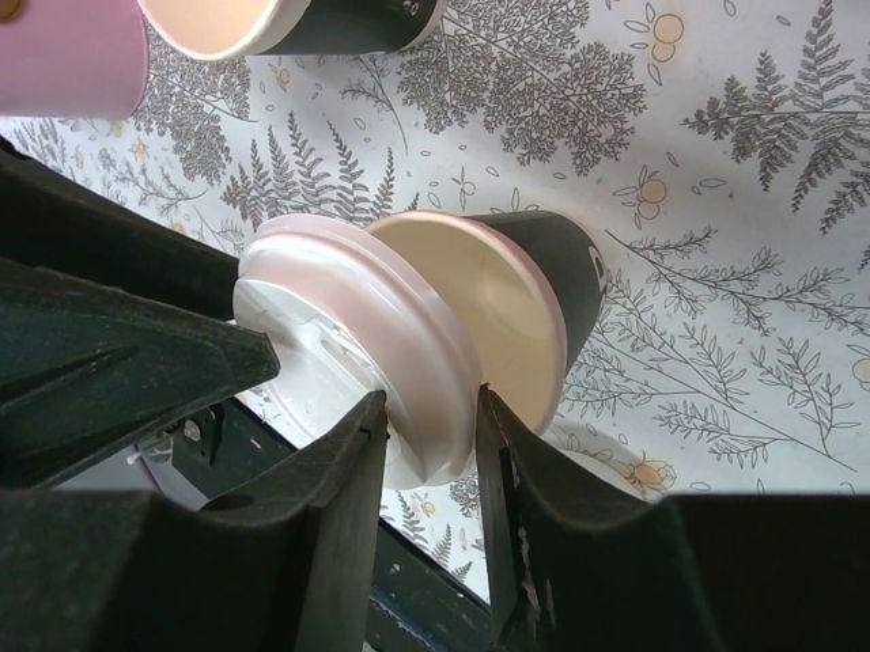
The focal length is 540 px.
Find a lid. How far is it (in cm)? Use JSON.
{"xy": [355, 322], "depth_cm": 13.1}
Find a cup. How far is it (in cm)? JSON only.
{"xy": [210, 30], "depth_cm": 18.7}
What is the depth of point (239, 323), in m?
0.160
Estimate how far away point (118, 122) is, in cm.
39.4
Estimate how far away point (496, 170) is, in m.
0.252
